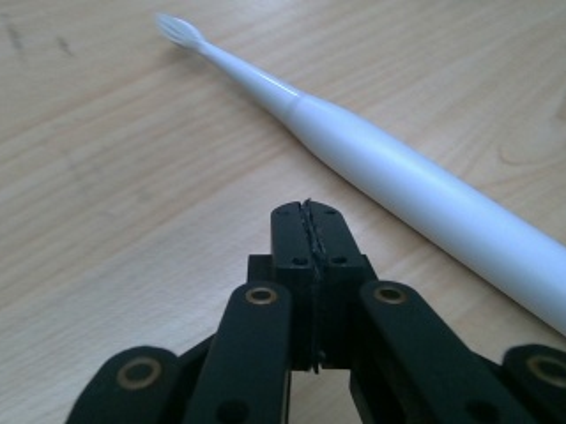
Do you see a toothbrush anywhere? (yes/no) Yes.
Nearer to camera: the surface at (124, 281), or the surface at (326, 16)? The surface at (124, 281).
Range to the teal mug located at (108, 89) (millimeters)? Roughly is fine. This image doesn't seem to have a teal mug in it.
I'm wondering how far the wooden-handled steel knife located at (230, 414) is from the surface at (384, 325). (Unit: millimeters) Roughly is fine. There isn't a wooden-handled steel knife in this view.
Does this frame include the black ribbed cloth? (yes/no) No.
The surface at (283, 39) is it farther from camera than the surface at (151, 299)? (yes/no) Yes.
